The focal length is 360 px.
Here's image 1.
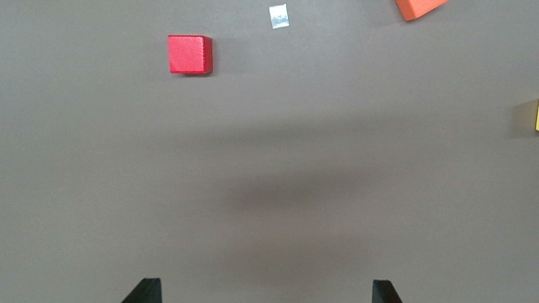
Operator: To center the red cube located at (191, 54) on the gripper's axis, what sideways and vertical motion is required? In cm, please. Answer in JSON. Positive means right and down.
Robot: {"right_cm": -12.3, "down_cm": -16.5}
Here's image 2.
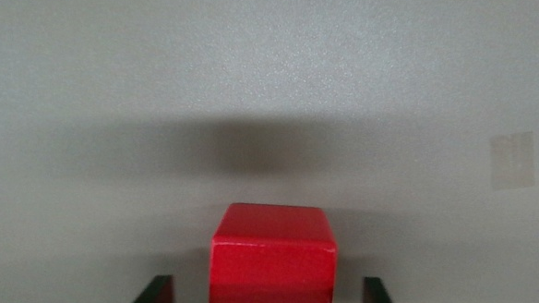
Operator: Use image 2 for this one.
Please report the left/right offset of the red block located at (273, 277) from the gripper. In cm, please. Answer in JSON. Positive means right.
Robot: {"right_cm": 0.4}
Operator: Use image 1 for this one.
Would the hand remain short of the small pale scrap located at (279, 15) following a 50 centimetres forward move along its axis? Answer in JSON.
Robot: {"result": false}
